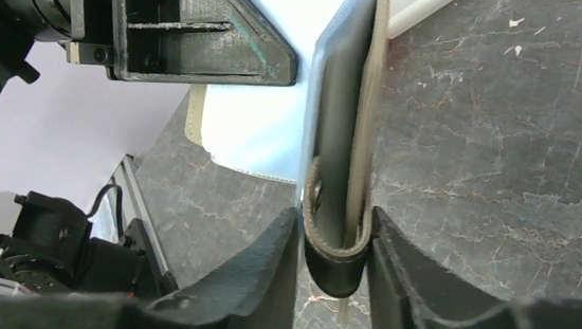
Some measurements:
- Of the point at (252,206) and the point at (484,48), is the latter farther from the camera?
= no
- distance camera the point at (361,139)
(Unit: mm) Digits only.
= 125
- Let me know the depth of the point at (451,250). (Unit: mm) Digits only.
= 262
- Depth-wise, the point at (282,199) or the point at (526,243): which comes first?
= point at (526,243)
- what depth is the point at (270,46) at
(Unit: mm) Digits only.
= 182
